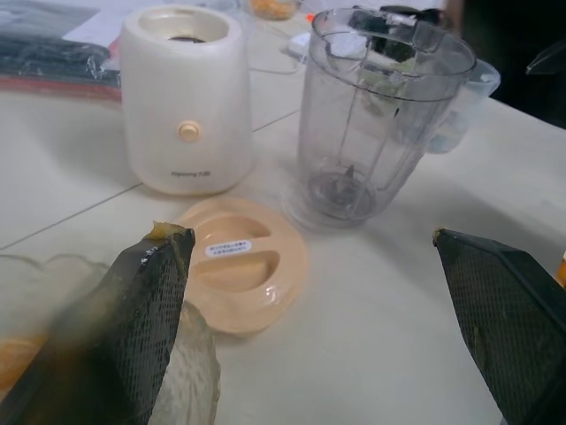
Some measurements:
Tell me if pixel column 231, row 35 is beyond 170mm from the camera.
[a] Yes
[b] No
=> [a] Yes
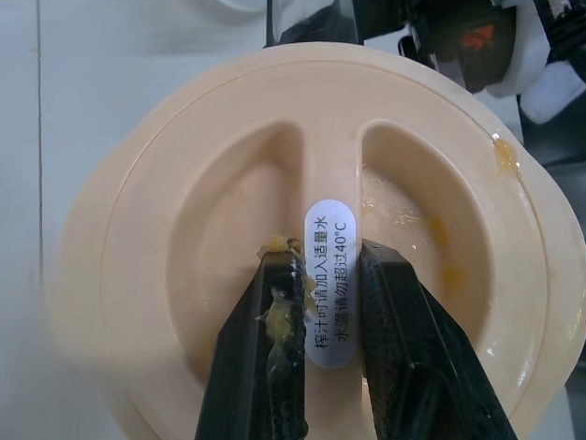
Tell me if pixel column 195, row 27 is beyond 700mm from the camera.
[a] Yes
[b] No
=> [b] No
